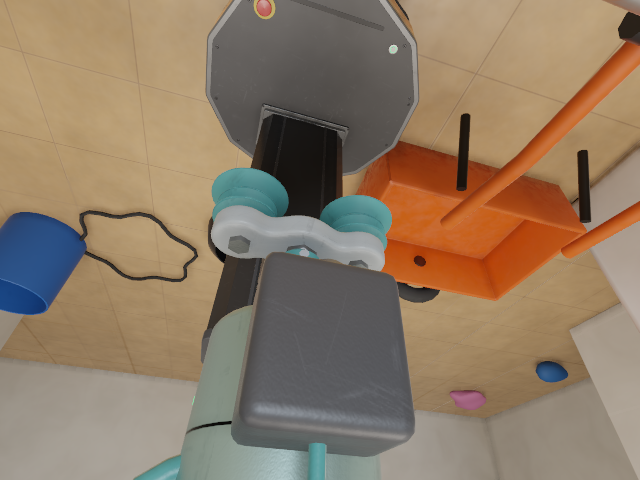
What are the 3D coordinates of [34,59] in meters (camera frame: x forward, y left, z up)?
(1.119, 0.921, 0.582)

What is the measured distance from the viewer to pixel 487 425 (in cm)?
398.9

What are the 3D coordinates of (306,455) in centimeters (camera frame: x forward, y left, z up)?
(7.2, 0.3, -4.5)

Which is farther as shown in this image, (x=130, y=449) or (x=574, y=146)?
(x=130, y=449)

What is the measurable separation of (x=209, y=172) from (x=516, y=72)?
116.1cm

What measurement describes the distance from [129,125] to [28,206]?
800 millimetres

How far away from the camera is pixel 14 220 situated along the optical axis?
5.358ft

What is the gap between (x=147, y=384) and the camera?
10.888ft

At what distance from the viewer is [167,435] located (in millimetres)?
3111

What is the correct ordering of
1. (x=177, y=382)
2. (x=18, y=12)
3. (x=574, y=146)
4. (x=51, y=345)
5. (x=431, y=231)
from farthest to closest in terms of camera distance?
(x=177, y=382) > (x=51, y=345) > (x=431, y=231) > (x=574, y=146) > (x=18, y=12)

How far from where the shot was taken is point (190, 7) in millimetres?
991

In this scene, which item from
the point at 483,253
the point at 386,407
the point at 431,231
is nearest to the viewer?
the point at 386,407

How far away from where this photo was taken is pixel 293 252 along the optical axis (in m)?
0.13

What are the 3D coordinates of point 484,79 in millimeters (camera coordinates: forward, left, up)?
(1114, -528, 515)

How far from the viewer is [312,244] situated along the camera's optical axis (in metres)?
0.13

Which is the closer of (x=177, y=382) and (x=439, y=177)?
(x=439, y=177)

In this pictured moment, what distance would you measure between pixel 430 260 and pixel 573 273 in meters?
0.87

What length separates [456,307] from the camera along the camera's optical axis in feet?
7.18

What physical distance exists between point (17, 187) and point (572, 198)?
242.6 centimetres

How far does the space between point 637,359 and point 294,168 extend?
2.28 metres

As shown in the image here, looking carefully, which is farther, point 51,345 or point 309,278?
point 51,345

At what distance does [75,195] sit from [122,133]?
1.590ft

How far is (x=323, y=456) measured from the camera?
0.06m
